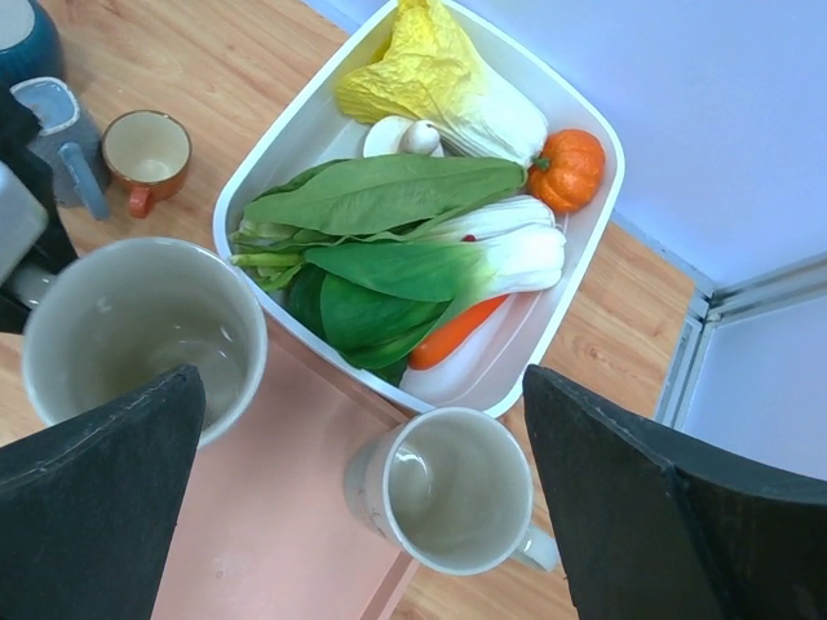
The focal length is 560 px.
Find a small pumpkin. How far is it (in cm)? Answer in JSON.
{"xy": [566, 171], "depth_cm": 51.3}
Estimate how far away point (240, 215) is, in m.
0.43
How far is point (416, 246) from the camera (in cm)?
41.9
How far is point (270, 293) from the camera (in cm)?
41.7
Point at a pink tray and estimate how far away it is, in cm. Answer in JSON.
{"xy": [273, 554], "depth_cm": 40.8}
